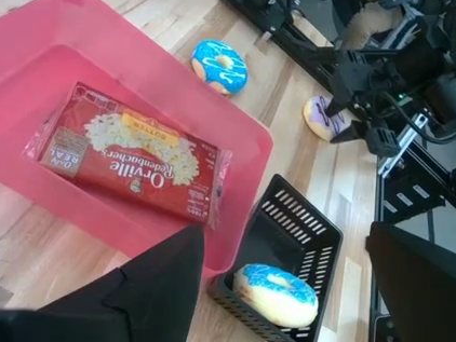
- so is the basket at (x=292, y=238) left of the tool tip or what
Answer in JSON.
- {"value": false}
- Based on the wrist camera, what up or down move of the end effector aligns it with the blue-iced donut at (x=219, y=67) (mm)? Answer in JSON. Count down as positive.
- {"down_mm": -34}
- lateral offset of the blue-iced donut at (x=219, y=67) from the gripper fingers (mm)? Answer in JSON. Use signs: + is right.
- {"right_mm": -64}
- I'd like to know the vertical offset, gripper frame, from my fingers' line to the basket at (x=292, y=238). I need it in mm. Answer in JSON. Count down as positive.
- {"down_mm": 166}
- Left or right of the gripper: the red popcorn packet? Answer in JSON.
- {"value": "left"}
- What is the projected distance from the fingertips to the basket at (x=292, y=238) along the approach direction (mm)? Answer in JSON.
- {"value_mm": 288}
- Along the gripper's forward direction, how far do the fingertips have left to the blue-iced donut at (x=219, y=67) (mm)? Answer in JSON.
- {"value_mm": 393}
